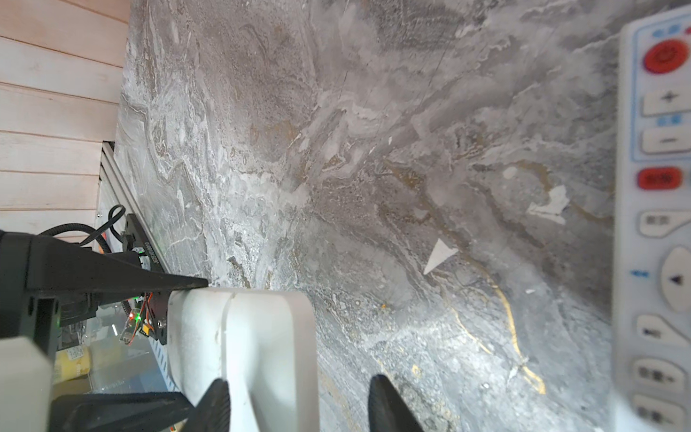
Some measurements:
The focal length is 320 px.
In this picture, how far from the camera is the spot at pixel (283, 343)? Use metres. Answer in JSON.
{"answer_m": 0.092}
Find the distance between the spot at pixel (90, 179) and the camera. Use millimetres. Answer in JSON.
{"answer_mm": 572}
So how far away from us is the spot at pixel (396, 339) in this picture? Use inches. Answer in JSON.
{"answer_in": 7.0}
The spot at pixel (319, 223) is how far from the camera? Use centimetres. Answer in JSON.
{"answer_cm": 20.9}
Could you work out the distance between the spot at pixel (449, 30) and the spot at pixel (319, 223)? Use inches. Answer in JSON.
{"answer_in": 4.8}
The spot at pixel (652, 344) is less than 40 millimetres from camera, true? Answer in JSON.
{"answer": false}
